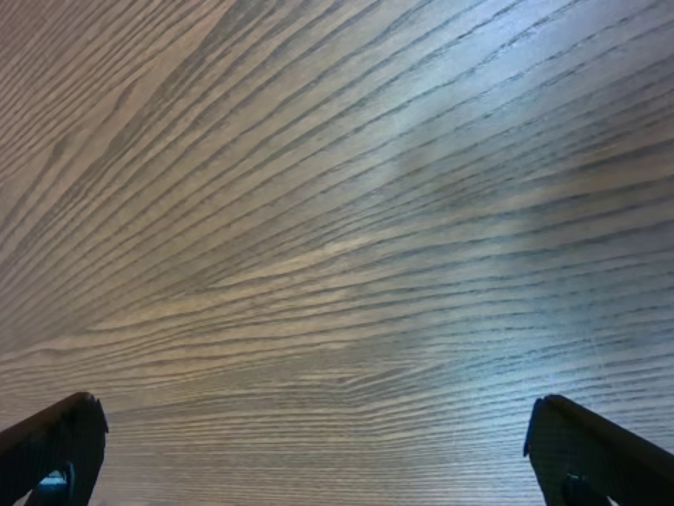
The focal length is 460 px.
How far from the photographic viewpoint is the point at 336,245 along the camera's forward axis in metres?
0.23

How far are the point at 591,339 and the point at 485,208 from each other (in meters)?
0.07

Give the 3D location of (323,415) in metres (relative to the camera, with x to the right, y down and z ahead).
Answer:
(-0.008, 0.095, 0.267)

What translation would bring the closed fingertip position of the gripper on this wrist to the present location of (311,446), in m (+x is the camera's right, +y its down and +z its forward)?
(-0.012, 0.085, 0.185)

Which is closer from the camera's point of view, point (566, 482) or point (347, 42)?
point (566, 482)

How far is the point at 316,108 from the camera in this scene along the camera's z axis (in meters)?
0.20

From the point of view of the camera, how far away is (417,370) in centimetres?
23.1

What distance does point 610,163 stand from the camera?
168mm

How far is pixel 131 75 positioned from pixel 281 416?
0.709 ft

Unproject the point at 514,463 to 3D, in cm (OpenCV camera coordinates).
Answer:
(8.7, 10.3, 22.6)

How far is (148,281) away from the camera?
0.29m

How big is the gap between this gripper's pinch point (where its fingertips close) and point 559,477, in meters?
0.05

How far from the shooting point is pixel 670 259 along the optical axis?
171 millimetres

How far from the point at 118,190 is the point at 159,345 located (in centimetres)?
10.8

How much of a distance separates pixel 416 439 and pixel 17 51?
0.33 meters

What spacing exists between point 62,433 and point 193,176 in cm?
18.6

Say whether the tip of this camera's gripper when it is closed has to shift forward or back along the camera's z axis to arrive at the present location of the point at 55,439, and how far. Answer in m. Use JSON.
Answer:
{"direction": "back", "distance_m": 0.019}

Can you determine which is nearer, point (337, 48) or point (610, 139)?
point (610, 139)

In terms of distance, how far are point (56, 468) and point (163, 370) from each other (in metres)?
0.25

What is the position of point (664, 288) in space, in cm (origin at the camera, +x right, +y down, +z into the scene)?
(12.2, 1.3, 17.5)

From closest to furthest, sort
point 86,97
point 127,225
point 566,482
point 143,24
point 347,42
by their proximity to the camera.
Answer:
point 566,482
point 347,42
point 143,24
point 86,97
point 127,225

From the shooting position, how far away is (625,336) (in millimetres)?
186

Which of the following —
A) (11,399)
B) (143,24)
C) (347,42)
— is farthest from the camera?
(11,399)

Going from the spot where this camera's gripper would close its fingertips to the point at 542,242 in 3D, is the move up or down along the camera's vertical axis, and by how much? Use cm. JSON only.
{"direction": "up", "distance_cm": 3.9}

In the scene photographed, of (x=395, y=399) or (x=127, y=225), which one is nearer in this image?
(x=395, y=399)

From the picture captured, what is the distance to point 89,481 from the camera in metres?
0.09

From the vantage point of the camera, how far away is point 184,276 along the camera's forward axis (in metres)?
0.27
